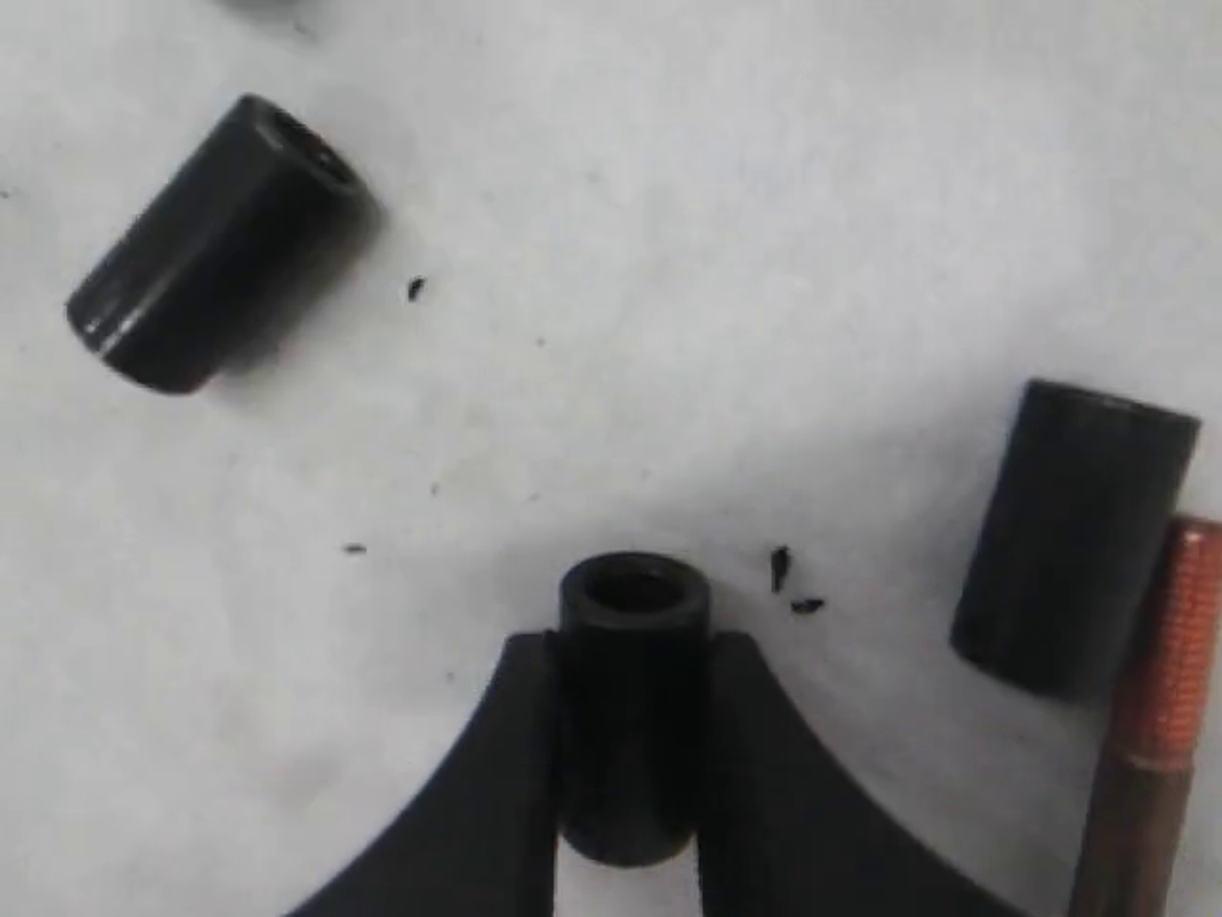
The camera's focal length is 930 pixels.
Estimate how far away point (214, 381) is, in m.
0.118
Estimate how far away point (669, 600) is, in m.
0.109
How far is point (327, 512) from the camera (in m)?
0.120
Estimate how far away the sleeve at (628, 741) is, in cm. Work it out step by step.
True size ≈ 3.5 cm
Opposite edges: (624, 866), (636, 553)
Apparent size = √((636 − 624)² + (866 − 553)²) = 313 px
Depth = focal length × true size ÷ apparent size = 930 × 3.5 ÷ 313 = 10.4 cm
